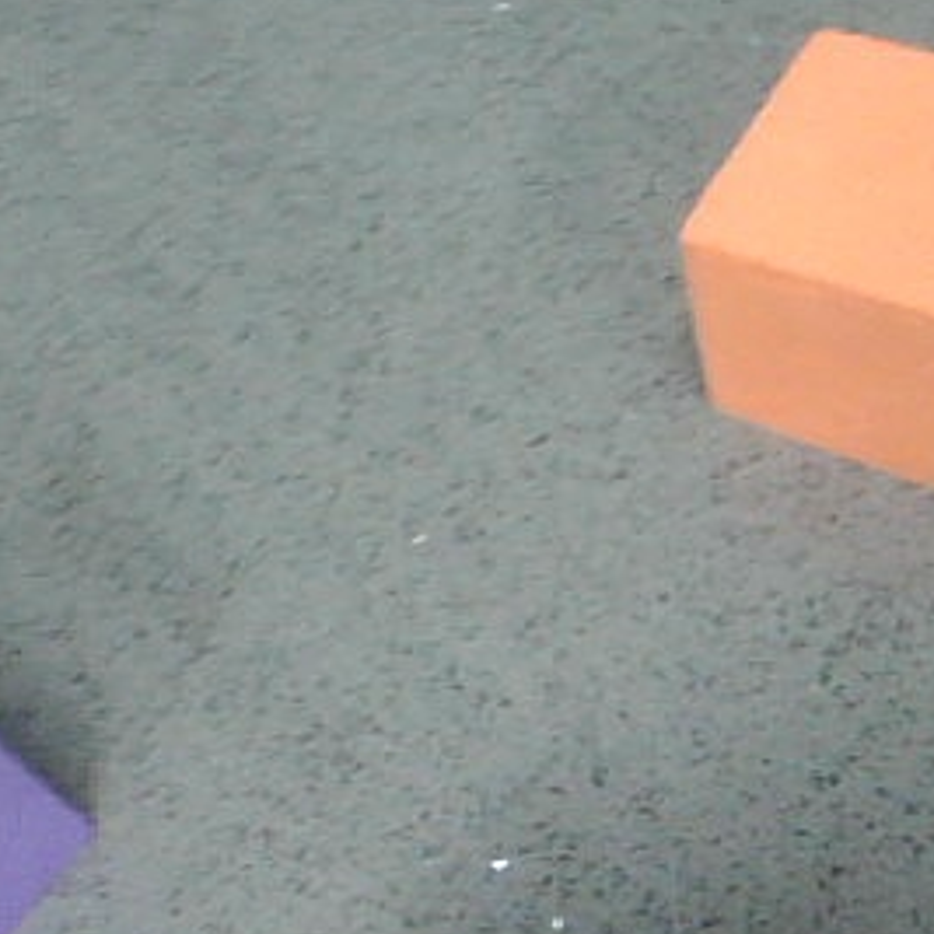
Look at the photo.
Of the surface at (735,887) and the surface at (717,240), the surface at (735,887) is lower.
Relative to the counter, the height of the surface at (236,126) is zero inches.
